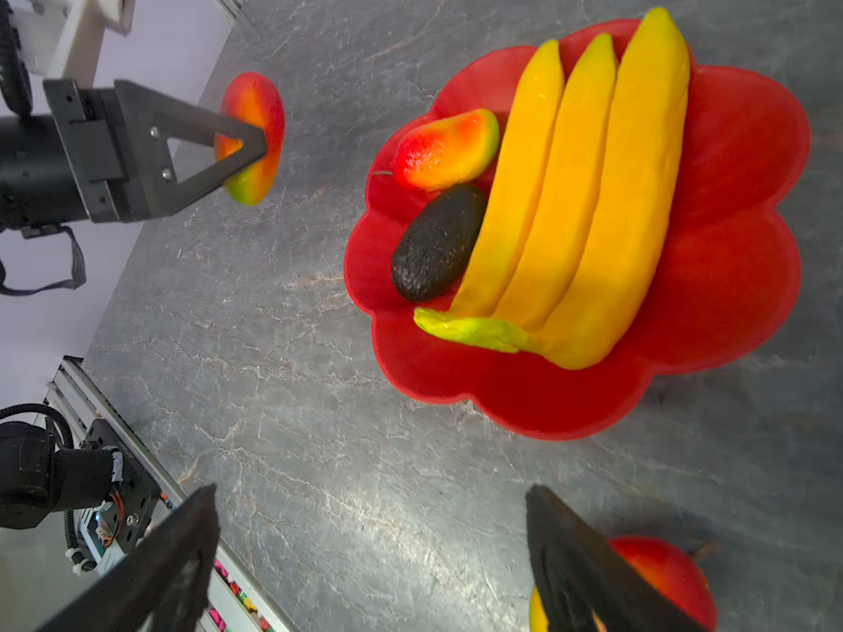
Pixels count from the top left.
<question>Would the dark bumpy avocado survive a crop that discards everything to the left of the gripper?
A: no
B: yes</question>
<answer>B</answer>
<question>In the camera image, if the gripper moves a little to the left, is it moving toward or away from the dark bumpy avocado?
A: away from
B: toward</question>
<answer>A</answer>
